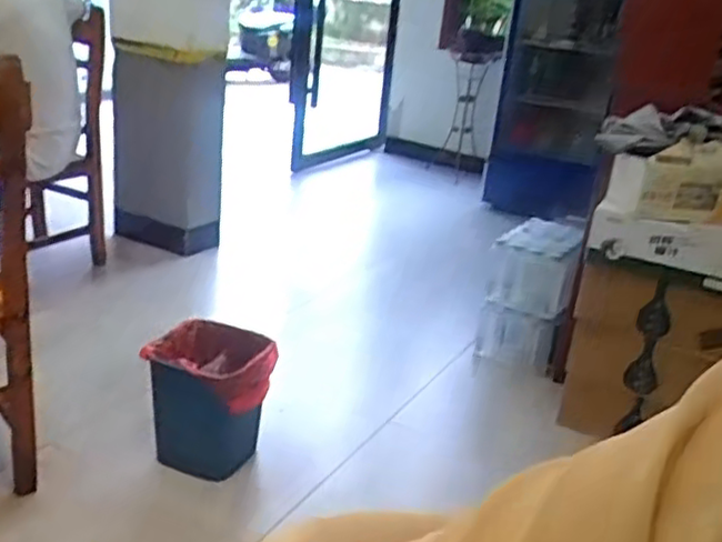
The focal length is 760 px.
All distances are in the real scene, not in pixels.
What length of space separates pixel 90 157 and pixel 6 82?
1402mm

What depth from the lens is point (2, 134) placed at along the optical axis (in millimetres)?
1273

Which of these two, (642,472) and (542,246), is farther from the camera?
(542,246)

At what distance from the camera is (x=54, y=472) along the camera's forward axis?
165.8 centimetres

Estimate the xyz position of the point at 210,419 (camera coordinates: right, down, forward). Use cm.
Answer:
(-32.5, 32.0, 163.9)

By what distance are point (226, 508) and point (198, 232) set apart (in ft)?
4.667

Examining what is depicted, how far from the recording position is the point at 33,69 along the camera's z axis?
222.4 centimetres

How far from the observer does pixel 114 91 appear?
2694mm

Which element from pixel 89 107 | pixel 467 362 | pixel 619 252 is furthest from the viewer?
pixel 89 107

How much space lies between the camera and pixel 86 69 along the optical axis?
8.180ft

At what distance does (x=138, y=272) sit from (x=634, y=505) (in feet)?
8.748

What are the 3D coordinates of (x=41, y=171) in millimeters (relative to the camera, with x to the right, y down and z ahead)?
(-975, -303, 2315)

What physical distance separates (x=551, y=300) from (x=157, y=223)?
145.0cm

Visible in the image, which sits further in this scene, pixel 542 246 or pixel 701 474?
pixel 542 246

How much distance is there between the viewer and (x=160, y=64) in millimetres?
2662

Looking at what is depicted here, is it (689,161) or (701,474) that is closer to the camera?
(701,474)

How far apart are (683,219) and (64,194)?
1971 mm

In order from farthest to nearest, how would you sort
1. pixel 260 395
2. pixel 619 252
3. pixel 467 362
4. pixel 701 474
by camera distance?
pixel 467 362
pixel 619 252
pixel 260 395
pixel 701 474

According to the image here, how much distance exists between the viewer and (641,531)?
24.0 cm

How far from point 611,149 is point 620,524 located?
5.657ft

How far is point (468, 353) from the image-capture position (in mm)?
2313

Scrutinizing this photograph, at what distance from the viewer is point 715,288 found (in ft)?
5.936

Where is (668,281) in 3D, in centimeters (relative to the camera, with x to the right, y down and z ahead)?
(73.0, 2.5, 180.3)
